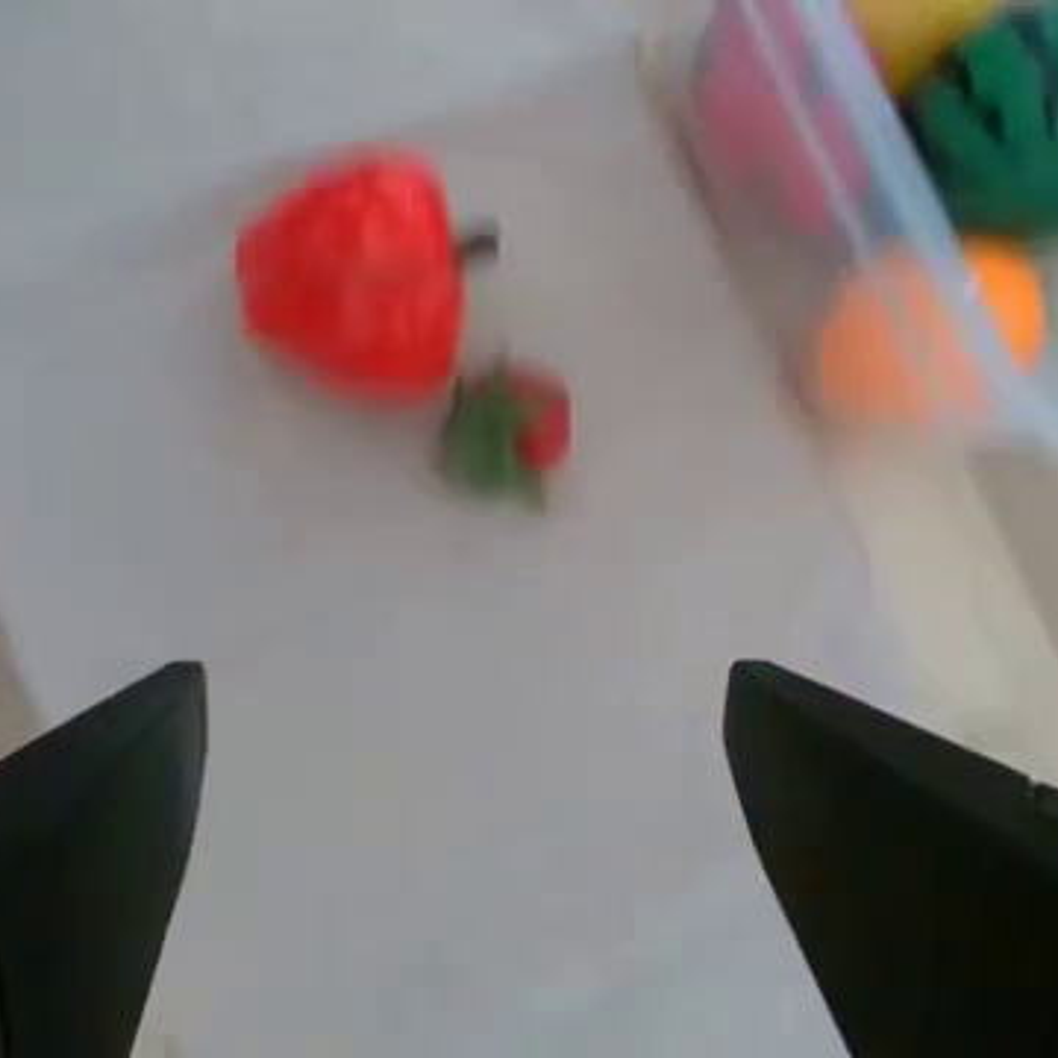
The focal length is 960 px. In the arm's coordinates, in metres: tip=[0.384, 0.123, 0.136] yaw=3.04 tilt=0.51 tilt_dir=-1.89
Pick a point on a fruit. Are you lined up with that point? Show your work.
Fruit: at (348, 271)
Going straight down, the gripper lands at: (364, 681)
Gap right in the image ≈ -0.009 m
Gap up in the image ≈ 0.095 m
Image right, in the arm's axes = (cos(yaw), sin(yaw)) = (cos(3.04), sin(3.04)) = (-0.995, 0.101)
Image up, in the arm's axes = (-sin(yaw), cos(yaw)) = (-0.101, -0.995)
Move = gap right × image right + gap up × image up = -0.009 × (-0.995, 0.101) + 0.095 × (-0.101, -0.995) = (-0.001, -0.095) m
Goal = tip + move = (0.384, 0.123) + (-0.001, -0.095) = (0.383, 0.028) m
Distance to move = √((-0.001)² + (-0.095)²) = 0.095 m
Lined up (within 0.02 m)? 0.095 ≥ 0.02, so no
